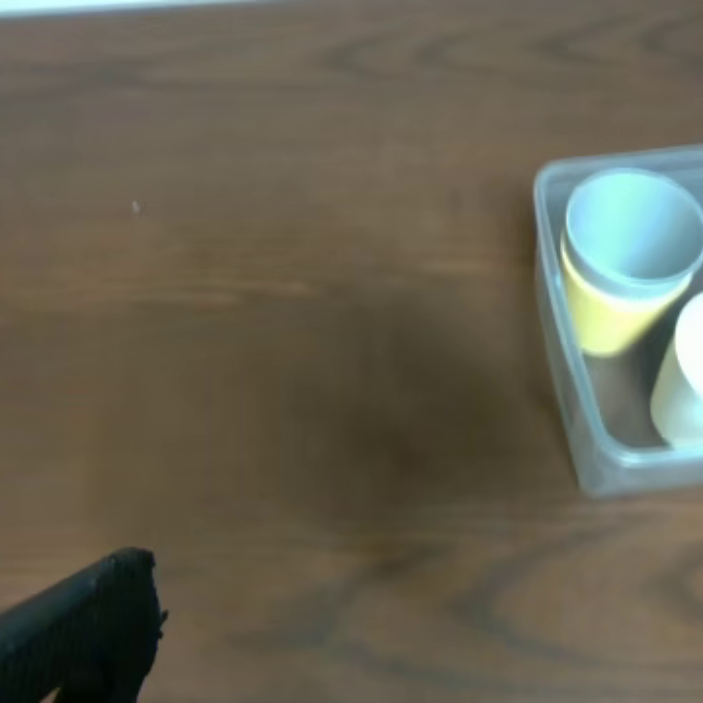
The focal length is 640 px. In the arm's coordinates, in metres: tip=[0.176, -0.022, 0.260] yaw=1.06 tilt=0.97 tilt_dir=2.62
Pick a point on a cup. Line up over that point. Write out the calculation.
Cup: pixel (635, 223)
Where the gripper would land: (436, 668)
Offset right in the image ≈ 0.109 m
Offset up in the image ≈ 0.226 m
Image right, in the arm's axes = (cos(yaw), sin(yaw)) = (cos(1.06), sin(1.06)) = (0.489, 0.872)
Image up, in the arm's axes = (-sin(yaw), cos(yaw)) = (-0.872, 0.489)
Move = offset right × image right + offset up × image up = 0.109 × (0.489, 0.872) + 0.226 × (-0.872, 0.489) = (-0.144, 0.206) m
New position = tip + move = (0.176, -0.022) + (-0.144, 0.206) = (0.032, 0.184) m
Length of the move = √((-0.144)² + 0.206²) = 0.251 m
Lined up already (within 0.02 m)? 0.251 ≥ 0.02, so no
